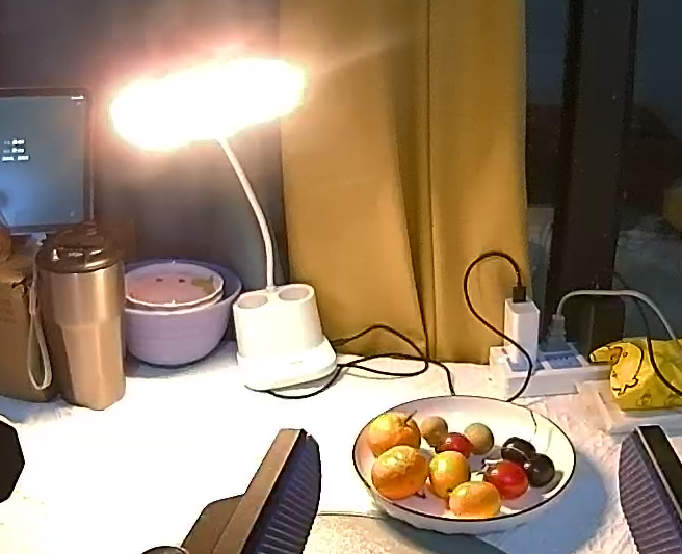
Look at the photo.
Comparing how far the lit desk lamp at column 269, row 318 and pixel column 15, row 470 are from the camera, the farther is the lit desk lamp at column 269, row 318.
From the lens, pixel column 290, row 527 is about 10.5 centimeters away.
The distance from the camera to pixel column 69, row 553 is 41.2 centimeters.
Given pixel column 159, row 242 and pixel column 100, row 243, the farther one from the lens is pixel column 159, row 242.
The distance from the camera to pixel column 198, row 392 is 64.3 centimeters.
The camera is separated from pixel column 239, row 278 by 71.8 centimeters.
